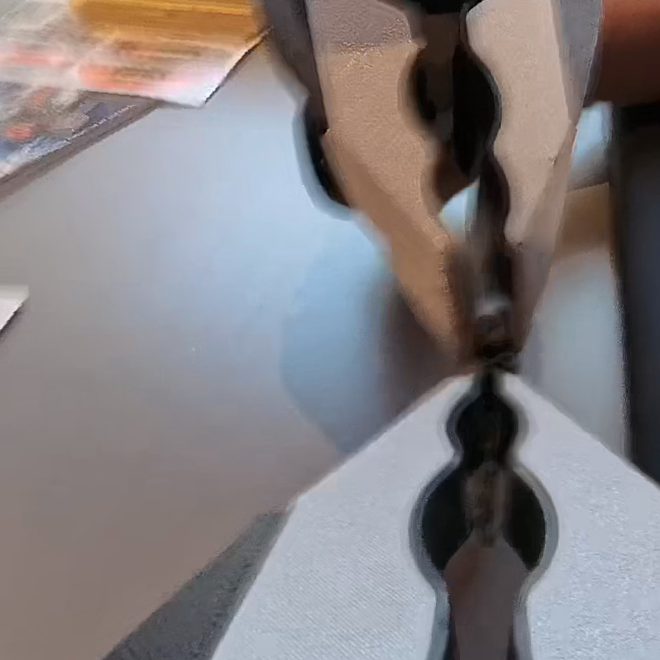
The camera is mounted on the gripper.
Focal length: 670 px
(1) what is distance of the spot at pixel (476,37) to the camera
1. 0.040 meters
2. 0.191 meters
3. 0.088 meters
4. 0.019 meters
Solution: 2
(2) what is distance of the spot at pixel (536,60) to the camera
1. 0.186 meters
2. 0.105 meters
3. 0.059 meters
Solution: 1
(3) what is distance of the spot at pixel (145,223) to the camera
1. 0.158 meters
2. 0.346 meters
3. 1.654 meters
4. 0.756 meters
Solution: 2
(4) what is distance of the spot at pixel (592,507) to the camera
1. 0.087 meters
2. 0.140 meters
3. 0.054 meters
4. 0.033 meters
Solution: 1
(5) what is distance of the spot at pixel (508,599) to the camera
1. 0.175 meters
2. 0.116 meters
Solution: 1
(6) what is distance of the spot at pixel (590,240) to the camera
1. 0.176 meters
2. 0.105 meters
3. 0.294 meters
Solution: 3
